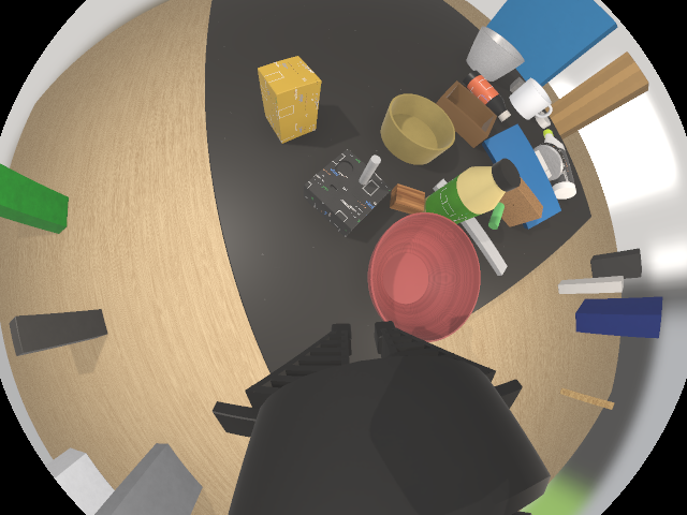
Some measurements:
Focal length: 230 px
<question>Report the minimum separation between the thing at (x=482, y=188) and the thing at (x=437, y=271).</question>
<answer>0.5 inches</answer>
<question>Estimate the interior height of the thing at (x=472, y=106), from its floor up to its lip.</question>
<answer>1.4 inches</answer>
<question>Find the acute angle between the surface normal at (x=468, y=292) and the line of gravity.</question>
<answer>78°</answer>
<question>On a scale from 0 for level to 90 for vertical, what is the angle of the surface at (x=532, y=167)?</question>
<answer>40°</answer>
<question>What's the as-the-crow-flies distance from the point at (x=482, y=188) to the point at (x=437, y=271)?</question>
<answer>5.0 inches</answer>
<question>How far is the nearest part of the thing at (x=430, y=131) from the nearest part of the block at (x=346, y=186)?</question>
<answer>2.7 inches</answer>
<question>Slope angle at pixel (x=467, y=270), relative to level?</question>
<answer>75°</answer>
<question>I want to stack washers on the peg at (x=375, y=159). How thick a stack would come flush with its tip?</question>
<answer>1.9 inches</answer>
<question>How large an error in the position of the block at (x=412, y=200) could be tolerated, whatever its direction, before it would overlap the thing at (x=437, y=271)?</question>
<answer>1.3 inches</answer>
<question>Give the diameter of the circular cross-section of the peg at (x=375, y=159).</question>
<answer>0.4 inches</answer>
